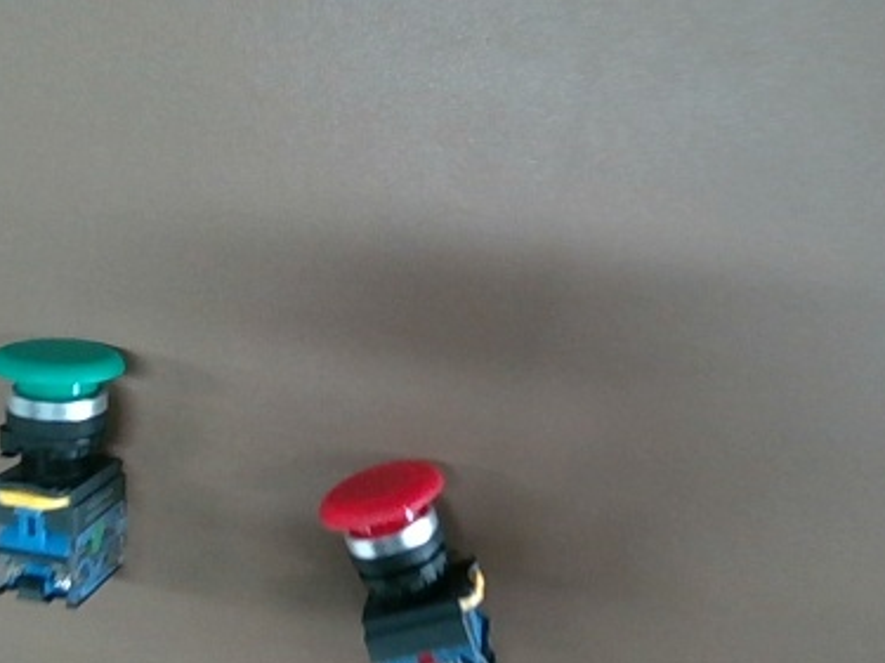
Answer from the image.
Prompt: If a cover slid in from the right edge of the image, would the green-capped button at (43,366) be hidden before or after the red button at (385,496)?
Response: after

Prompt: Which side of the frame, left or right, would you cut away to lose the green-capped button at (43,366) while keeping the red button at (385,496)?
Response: left

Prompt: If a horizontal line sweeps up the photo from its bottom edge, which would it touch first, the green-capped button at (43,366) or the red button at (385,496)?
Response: the red button

